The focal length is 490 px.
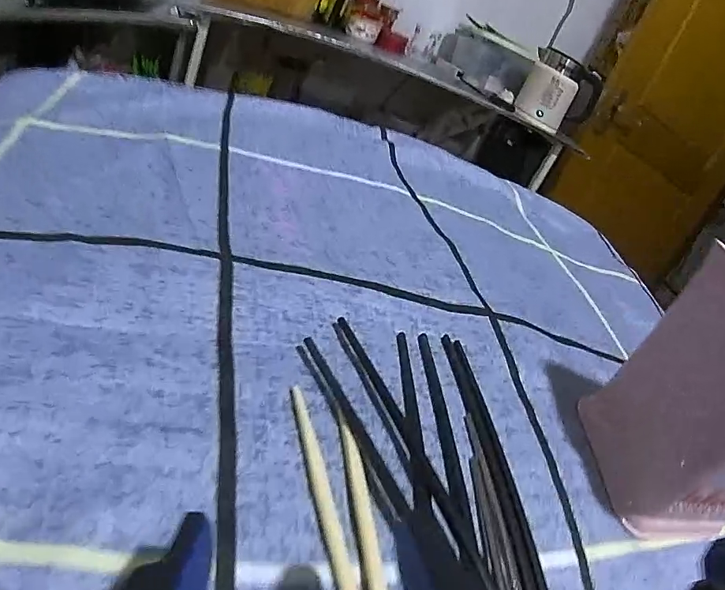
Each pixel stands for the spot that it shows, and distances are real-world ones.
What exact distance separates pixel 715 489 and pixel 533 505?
123mm

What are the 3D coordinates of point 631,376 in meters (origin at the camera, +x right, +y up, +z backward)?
(0.157, -0.038, -0.249)

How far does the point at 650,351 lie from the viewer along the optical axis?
0.241 m

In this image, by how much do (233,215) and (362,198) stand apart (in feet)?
0.385

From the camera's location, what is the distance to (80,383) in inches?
6.05

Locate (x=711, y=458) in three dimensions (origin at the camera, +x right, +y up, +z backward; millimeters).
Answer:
(178, -67, -186)

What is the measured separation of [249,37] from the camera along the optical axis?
124.3 centimetres

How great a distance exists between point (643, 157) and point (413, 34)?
2.861ft

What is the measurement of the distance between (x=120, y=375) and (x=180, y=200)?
0.454 feet

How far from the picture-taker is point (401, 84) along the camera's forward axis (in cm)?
145.7

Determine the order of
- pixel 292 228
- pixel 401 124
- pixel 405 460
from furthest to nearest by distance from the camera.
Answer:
pixel 401 124 → pixel 292 228 → pixel 405 460

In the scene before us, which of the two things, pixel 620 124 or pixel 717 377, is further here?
pixel 620 124

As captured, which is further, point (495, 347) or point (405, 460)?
point (495, 347)

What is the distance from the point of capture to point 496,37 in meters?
1.285

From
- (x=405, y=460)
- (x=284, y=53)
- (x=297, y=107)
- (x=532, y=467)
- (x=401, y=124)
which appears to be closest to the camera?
(x=405, y=460)

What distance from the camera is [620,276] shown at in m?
0.526

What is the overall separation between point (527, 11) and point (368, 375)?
1.725 meters

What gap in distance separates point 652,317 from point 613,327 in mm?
122

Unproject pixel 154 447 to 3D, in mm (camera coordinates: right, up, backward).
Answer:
(-71, -50, -149)

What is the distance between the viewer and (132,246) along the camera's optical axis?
222 mm

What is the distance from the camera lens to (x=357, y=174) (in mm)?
400

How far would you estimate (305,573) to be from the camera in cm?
13.6

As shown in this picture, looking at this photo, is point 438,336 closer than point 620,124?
Yes
